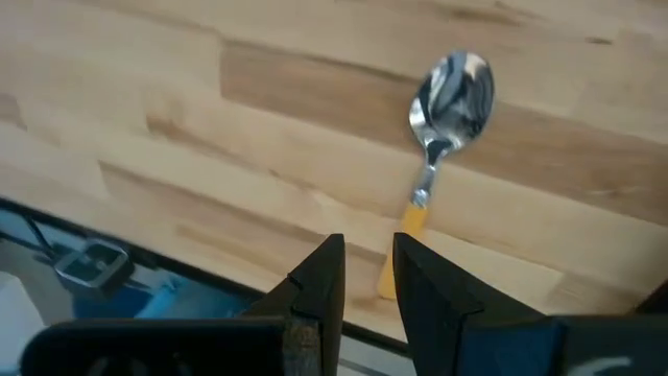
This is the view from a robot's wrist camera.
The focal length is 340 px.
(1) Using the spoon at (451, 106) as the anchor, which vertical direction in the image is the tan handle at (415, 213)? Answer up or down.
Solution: down
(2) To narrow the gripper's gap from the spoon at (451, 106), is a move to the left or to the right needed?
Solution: right
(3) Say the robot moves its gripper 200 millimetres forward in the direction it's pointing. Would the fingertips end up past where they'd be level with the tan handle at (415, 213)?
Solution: yes
